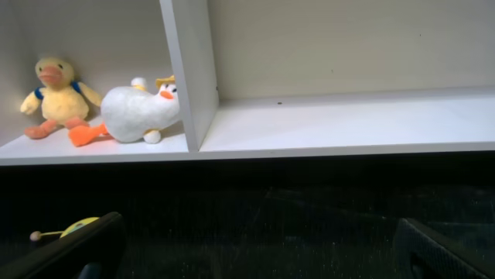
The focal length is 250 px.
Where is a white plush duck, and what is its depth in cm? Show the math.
Location: (140, 112)
Opposite edges: (122, 87), (125, 141)
Apparent size = sqrt((125 - 122)^2 + (141 - 87)^2) = 54 px
True size ≈ 7.5 cm
Depth = focal length * true size / apparent size = 250 * 7.5 / 54 = 34.7 cm
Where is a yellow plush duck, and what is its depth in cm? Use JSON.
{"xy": [59, 97], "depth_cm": 40.7}
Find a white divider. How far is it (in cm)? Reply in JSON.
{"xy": [186, 20], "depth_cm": 29.3}
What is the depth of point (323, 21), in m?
0.425
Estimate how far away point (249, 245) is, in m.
0.297
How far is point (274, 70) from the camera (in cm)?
46.4
